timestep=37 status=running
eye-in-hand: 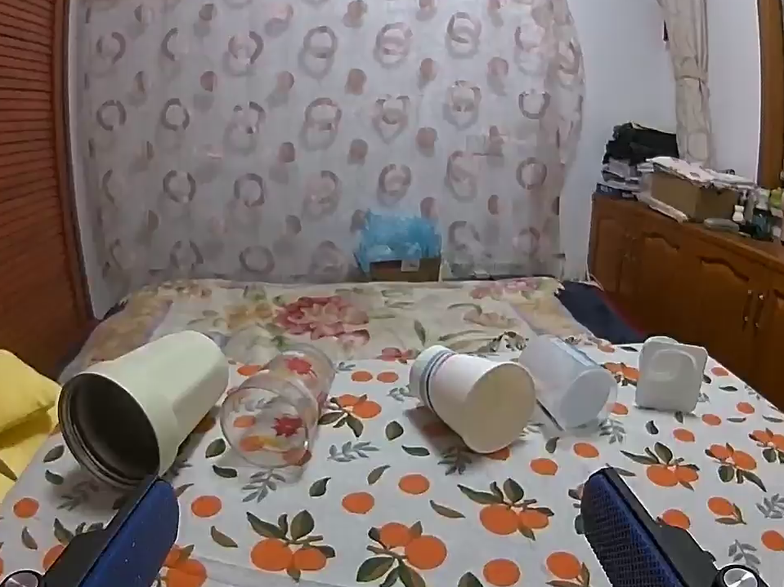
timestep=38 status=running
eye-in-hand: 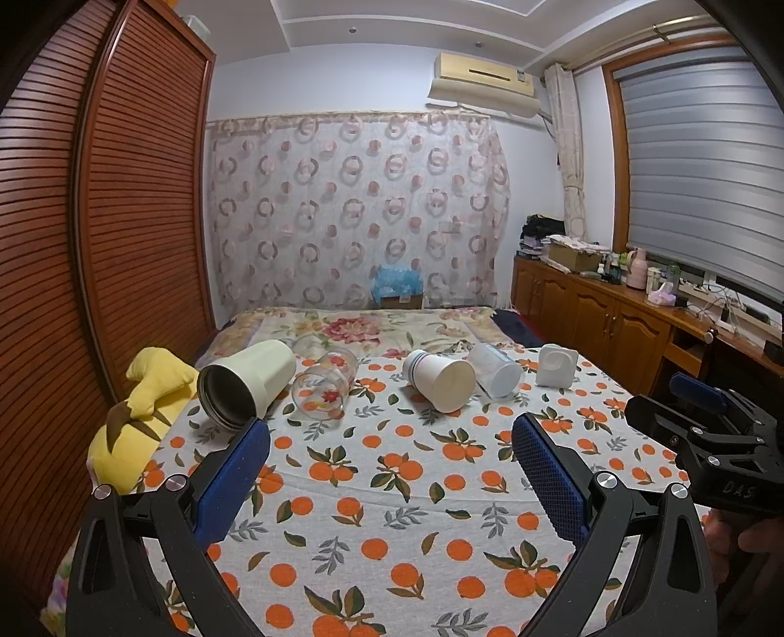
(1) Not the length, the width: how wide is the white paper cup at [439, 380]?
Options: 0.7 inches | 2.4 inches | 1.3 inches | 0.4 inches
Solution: 2.4 inches
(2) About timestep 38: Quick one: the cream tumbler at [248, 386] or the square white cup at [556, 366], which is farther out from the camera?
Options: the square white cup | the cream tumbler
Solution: the square white cup
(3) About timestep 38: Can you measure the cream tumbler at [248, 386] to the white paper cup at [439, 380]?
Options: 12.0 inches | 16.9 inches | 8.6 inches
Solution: 8.6 inches
